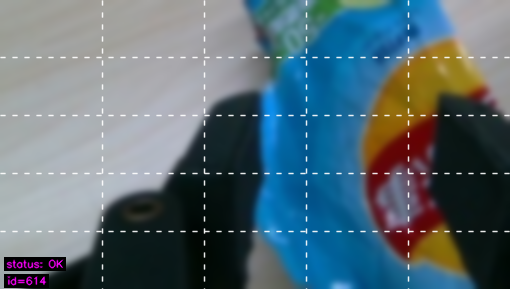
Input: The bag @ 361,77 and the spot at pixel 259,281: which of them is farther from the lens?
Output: the spot at pixel 259,281
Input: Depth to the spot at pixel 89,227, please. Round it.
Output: about 23cm
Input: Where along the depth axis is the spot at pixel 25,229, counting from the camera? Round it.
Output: about 23cm
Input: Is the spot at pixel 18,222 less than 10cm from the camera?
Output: no
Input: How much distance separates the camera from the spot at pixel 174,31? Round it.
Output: about 27cm
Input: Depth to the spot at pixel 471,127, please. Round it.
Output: about 8cm
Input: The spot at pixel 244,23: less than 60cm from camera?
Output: yes
